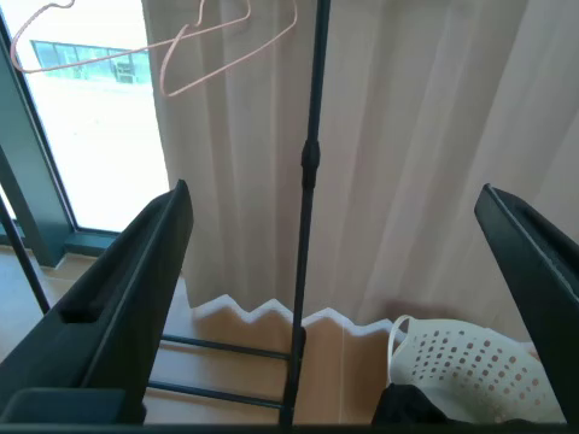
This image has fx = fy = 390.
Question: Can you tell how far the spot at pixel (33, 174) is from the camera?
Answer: 54.5 inches

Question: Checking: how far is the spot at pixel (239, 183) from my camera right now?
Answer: 41.5 inches

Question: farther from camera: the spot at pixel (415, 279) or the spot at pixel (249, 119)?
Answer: the spot at pixel (415, 279)

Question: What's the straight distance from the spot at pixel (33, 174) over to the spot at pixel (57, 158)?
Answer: 3.9 inches

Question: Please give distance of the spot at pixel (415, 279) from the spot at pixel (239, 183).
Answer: 24.5 inches

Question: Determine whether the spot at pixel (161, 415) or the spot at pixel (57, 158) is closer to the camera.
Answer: the spot at pixel (161, 415)

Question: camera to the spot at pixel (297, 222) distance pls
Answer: 45.1 inches

